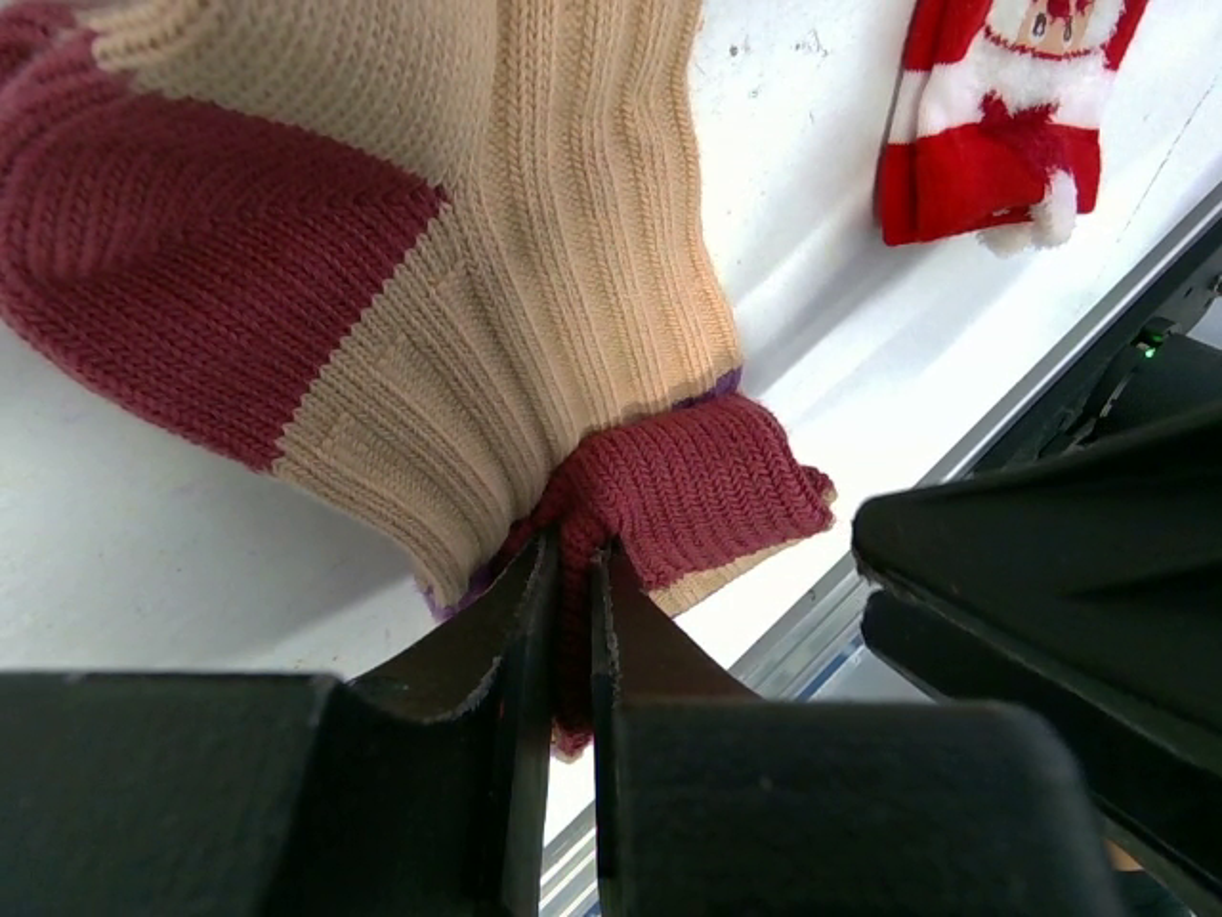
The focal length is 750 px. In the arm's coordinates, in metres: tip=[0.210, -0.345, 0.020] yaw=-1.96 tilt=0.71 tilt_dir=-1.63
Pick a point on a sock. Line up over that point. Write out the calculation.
Sock: pixel (375, 247)
Going straight down, the gripper lands at: (538, 514)
Gap right in the picture: about -0.030 m
Gap up in the picture: about 0.071 m
Picture right, in the arm's axes = (cos(yaw), sin(yaw)) = (cos(-1.96), sin(-1.96)) = (-0.379, -0.925)
Picture up, in the arm's axes = (-sin(yaw), cos(yaw)) = (0.925, -0.379)
Move = gap right * picture right + gap up * picture up = -0.030 * (-0.379, -0.925) + 0.071 * (0.925, -0.379) = (0.077, 0.001) m
Goal = tip + move = (0.210, -0.345) + (0.077, 0.001) = (0.287, -0.344) m
Length of the move = sqrt(0.077^2 + 0.001^2) = 0.077 m
Lined up before moving (within 0.02 m)? 0.077 >= 0.02, so no
